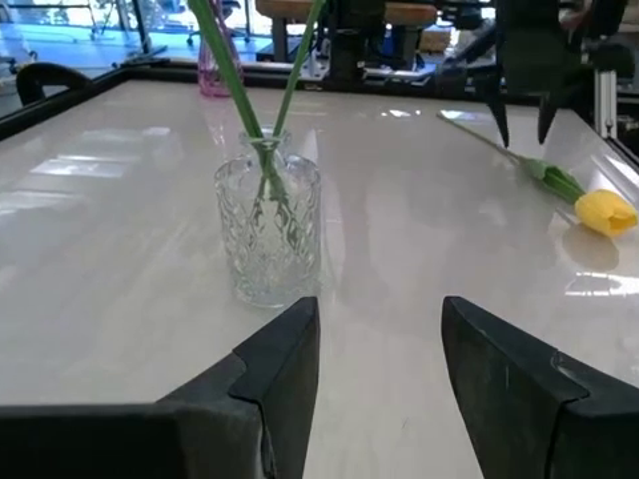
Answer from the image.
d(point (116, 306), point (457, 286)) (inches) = 9.2
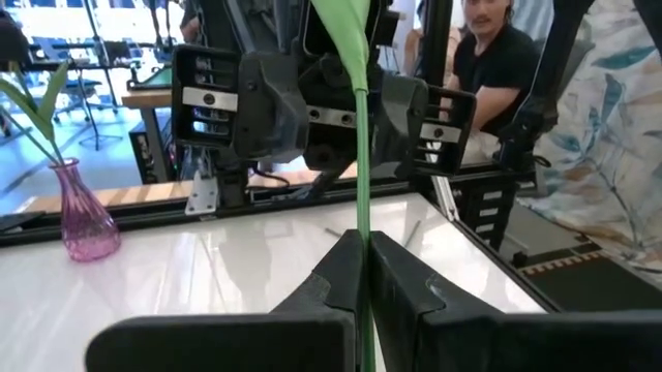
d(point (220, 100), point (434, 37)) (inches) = 18.8
